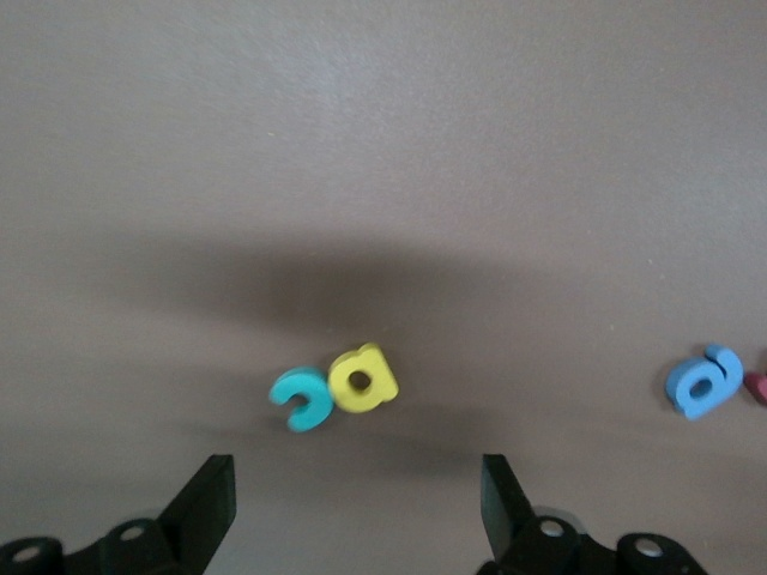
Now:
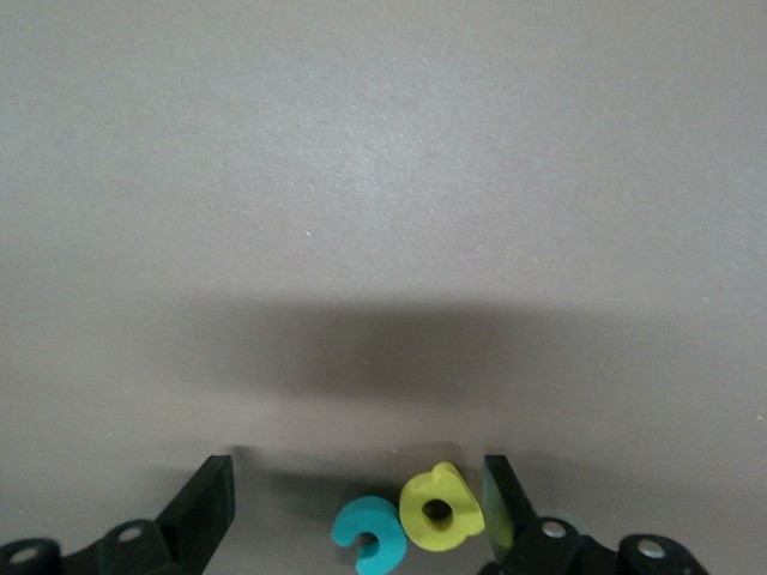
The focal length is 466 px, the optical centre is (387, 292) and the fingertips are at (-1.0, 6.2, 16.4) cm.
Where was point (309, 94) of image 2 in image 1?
[283, 3]
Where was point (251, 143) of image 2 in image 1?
[224, 41]
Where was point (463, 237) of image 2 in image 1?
[405, 156]
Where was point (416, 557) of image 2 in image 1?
[339, 417]
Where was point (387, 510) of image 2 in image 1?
[319, 377]
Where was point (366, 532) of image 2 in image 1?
[300, 394]
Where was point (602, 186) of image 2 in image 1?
[524, 128]
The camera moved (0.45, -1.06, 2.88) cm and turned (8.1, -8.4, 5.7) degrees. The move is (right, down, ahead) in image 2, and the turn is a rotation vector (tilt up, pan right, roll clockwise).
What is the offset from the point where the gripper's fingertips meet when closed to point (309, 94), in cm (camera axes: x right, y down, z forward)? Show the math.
In image 1: (283, 3)
Lens distortion: small
With the camera's turn undone = (283, 3) rotated by (-8.1, 8.4, -5.7) degrees = (335, 100)
Disparity in x = 335 − 309 = 26 px
Pixels from centre = 335 − 387 = -52 px
Depth = (focal length × move right − pixels from centre × move ahead) / disparity = (466 × 0.45 − (-52) × 2.88) / 26 = (209.7 − (-149.76)) / 26 = 359.46 / 26 = 13.8 cm
Right of the camera = (x − centre x) × depth / focal length = (309 − 387) × 13.8 / 466 = -2.3 cm
Down from the camera = (y − centre y) × depth / focal length = (94 − 292) × 13.8 / 466 = -5.9 cm
From the fingertips = (right, down, depth) − fingertips = (-2.3, -5.9, 13.8) − (-1.0, 6.2, 16.4) = (-1.3, -12.1, -2.6) cm
If I closed now, would that point be between the fingertips? no
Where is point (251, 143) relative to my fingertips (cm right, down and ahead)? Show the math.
In image 1: (224, 41)
Lens distortion: small
With the camera's turn undone = (224, 41) rotated by (-8.1, 8.4, -5.7) degrees = (286, 141)
Disparity in x = 286 − 251 = 35 px
Pixels from centre = 286 − 387 = -101 px
Depth = (focal length × move right − pixels from centre × move ahead) / disparity = (466 × 0.45 − (-101) × 2.88) / 35 = (209.7 − (-290.88)) / 35 = 500.58 / 35 = 14.3 cm
Right of the camera = (x − centre x) × depth / focal length = (251 − 387) × 14.3 / 466 = -4.2 cm
Down from the camera = (y − centre y) × depth / focal length = (143 − 292) × 14.3 / 466 = -4.6 cm
From the fingertips = (right, down, depth) − fingertips = (-4.2, -4.6, 14.3) − (-1.0, 6.2, 16.4) = (-3.2, -10.8, -2.1) cm
If I closed now, would that point be between the fingertips? no
